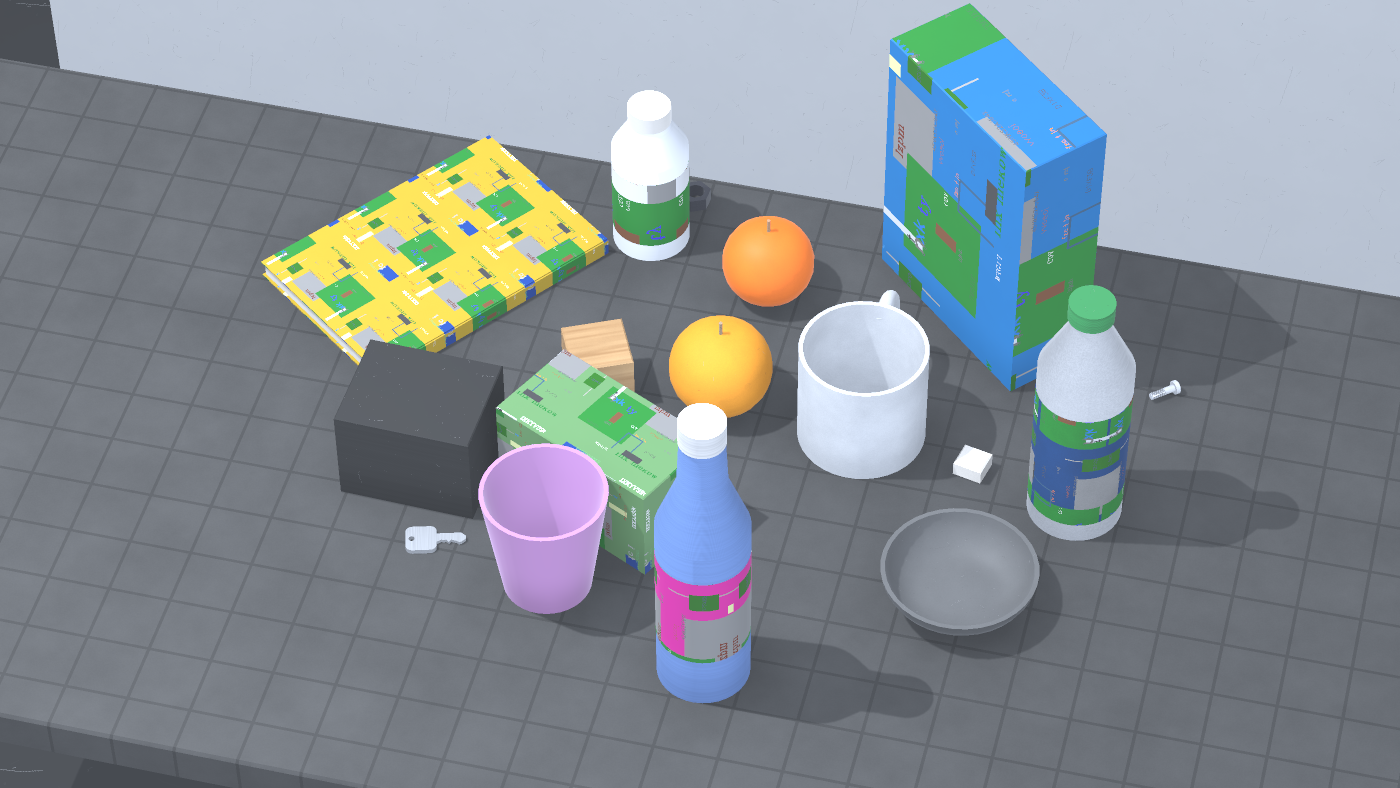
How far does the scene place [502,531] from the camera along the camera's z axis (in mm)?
2664

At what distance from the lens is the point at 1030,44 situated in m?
3.293

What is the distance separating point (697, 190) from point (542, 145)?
1.768ft

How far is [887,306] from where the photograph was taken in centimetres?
280.3

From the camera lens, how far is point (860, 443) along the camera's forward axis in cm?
278.1

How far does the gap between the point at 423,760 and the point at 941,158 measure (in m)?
0.531

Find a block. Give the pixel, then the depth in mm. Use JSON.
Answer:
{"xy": [972, 464], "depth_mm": 2799}

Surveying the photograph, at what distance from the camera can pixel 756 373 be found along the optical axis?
280.8 centimetres

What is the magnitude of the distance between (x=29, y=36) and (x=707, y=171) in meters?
1.079

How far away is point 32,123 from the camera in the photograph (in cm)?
304.3

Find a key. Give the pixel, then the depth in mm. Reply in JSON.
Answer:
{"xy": [428, 539], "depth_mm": 2768}

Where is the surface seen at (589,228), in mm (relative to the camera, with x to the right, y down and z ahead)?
(-77, -115, 2949)

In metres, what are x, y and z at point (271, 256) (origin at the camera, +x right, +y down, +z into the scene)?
(-0.296, -0.095, 2.932)

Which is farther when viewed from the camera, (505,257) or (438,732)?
(505,257)

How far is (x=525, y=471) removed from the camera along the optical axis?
2.721 meters

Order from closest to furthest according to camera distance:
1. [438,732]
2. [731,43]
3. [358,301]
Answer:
[438,732] → [358,301] → [731,43]

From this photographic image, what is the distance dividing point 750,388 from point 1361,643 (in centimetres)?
43.4

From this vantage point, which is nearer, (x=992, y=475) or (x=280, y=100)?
(x=992, y=475)

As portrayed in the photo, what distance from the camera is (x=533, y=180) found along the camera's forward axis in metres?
2.982
